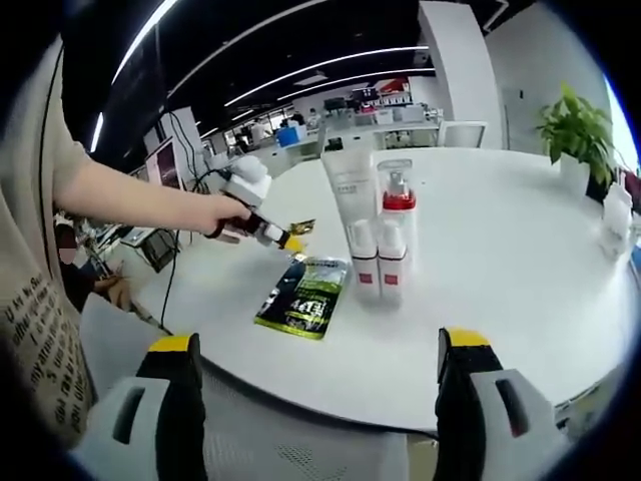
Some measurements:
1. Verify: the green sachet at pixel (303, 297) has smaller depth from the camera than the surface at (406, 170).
No.
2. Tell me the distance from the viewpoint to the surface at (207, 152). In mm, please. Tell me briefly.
The depth of the surface at (207, 152) is 3592 millimetres.
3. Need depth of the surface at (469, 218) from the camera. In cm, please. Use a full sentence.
The distance from the camera to the surface at (469, 218) is 35.9 centimetres.
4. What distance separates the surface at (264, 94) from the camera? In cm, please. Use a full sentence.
Measured from the camera, the surface at (264, 94) is 440.4 centimetres away.
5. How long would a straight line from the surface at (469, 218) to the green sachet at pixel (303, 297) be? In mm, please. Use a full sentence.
Taking depth into account, the surface at (469, 218) and the green sachet at pixel (303, 297) are 366 millimetres apart.
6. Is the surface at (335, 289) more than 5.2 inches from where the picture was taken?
Yes.
